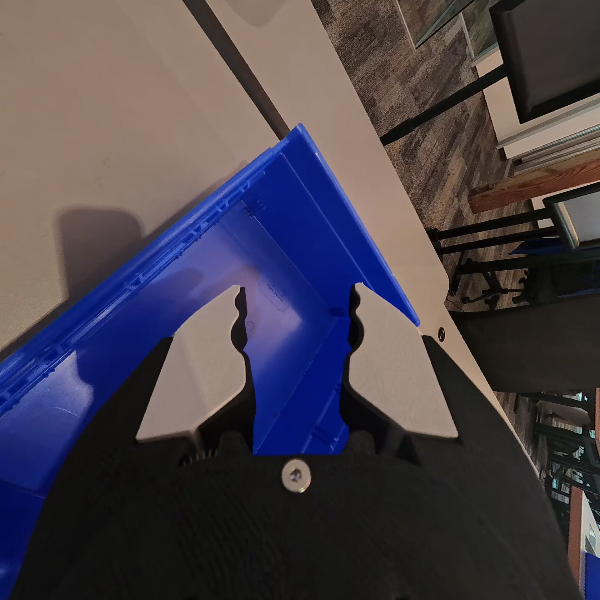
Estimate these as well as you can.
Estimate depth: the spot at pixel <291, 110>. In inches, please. about 11 inches
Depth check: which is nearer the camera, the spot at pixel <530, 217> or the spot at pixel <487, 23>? the spot at pixel <530, 217>
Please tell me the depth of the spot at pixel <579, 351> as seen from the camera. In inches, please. about 30 inches
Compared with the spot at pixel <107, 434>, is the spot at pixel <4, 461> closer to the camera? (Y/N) N
